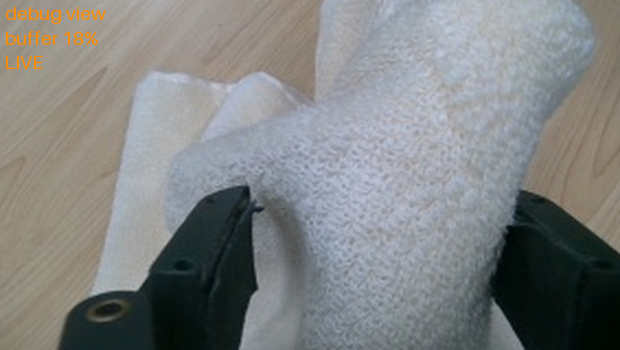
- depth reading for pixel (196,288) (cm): 7.1
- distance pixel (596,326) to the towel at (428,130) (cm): 4.2
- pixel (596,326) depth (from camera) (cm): 7.0
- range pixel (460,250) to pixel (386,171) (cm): 2.0
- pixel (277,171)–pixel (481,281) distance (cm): 4.7
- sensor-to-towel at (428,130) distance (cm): 8.9
